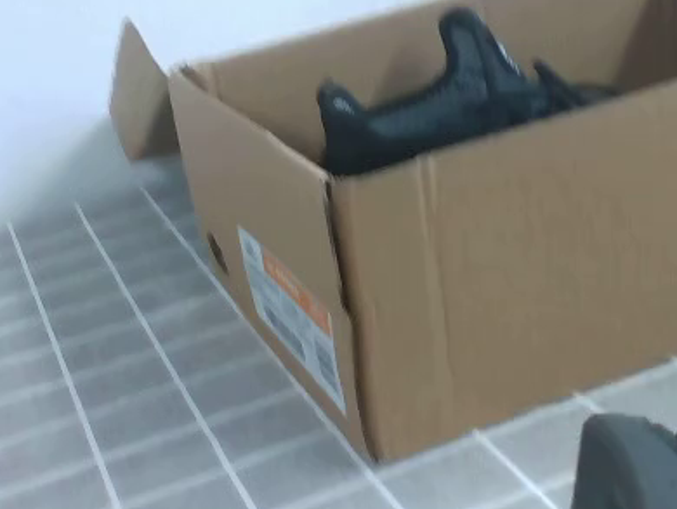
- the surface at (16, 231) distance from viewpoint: 71 cm
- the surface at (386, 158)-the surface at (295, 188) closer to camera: The surface at (295, 188)
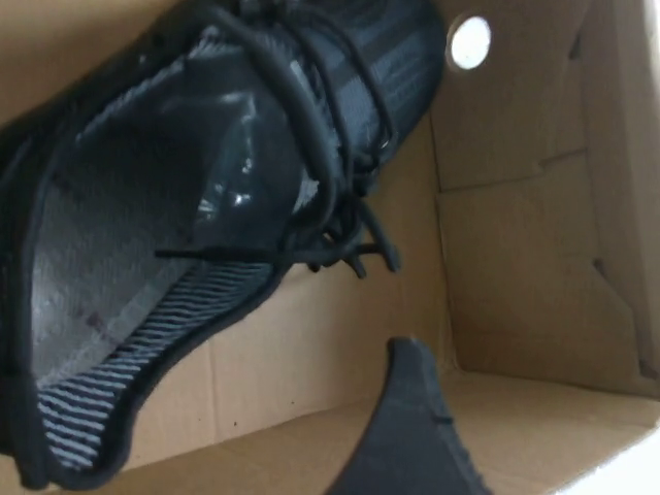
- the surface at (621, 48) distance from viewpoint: 26 cm
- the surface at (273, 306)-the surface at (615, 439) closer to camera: The surface at (615, 439)
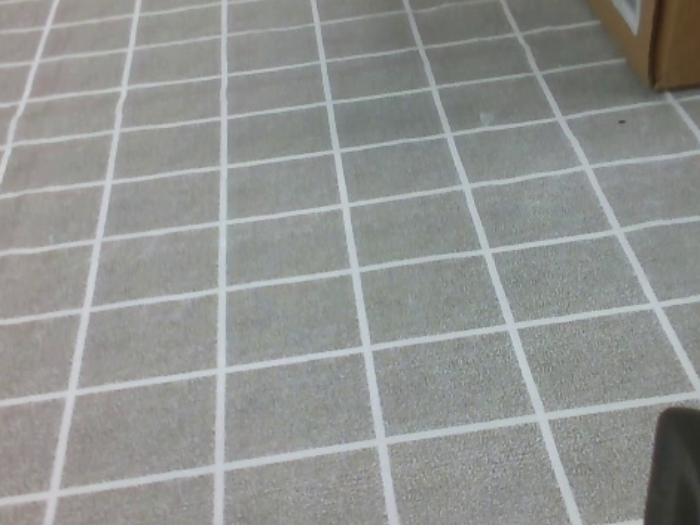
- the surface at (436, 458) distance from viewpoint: 26 cm
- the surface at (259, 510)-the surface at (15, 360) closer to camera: The surface at (259, 510)
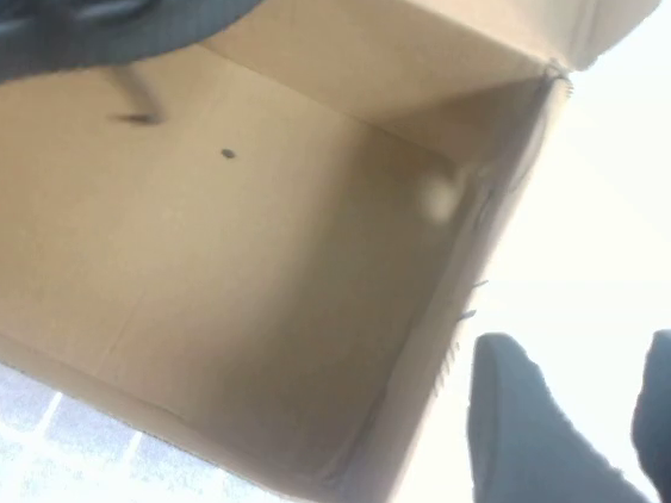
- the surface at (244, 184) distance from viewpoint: 42 cm
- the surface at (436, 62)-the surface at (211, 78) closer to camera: The surface at (436, 62)
